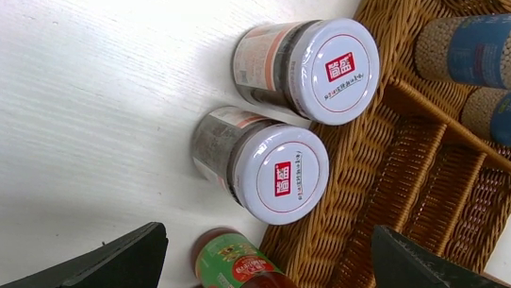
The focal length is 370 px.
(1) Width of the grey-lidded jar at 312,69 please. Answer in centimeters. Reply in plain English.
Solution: Just about 5.4 centimeters.
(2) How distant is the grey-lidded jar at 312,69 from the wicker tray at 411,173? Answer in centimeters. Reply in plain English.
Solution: It comes to 18.7 centimeters.
